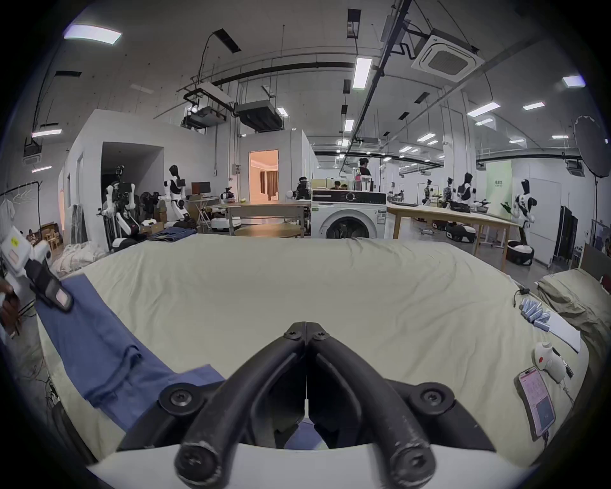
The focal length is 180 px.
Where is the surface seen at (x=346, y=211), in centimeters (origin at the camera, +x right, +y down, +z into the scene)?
(30.6, -24.9, 132.4)

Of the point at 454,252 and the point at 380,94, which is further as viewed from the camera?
the point at 380,94

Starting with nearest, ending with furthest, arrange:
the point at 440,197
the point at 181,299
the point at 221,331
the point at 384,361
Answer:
the point at 384,361
the point at 221,331
the point at 181,299
the point at 440,197

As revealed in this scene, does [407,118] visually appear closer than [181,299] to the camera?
No

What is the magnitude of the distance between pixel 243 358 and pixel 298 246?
2.078ft

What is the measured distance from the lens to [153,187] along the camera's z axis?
3739 millimetres

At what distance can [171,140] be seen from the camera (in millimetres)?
3610

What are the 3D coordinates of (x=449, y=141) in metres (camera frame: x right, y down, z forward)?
(5.048, -3.601, 4.313)

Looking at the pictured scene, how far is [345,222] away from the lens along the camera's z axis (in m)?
1.382

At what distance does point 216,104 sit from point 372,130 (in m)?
6.893

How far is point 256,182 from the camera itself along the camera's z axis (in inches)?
264.28

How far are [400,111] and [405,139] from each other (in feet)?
5.069

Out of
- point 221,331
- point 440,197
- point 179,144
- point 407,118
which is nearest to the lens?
point 221,331

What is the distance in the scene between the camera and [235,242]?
928mm

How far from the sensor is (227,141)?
5.178 metres

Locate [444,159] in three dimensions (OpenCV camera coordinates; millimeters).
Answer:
(5003, -3074, 4751)

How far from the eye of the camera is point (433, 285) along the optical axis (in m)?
0.447

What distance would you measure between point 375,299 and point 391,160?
824.2cm

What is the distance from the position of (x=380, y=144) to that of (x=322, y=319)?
29.552 feet

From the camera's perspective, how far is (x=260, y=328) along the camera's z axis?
31.8 centimetres

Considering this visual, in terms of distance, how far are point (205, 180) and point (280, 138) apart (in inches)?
117.88

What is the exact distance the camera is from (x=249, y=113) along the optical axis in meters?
4.274

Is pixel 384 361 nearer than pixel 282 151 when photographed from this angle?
Yes
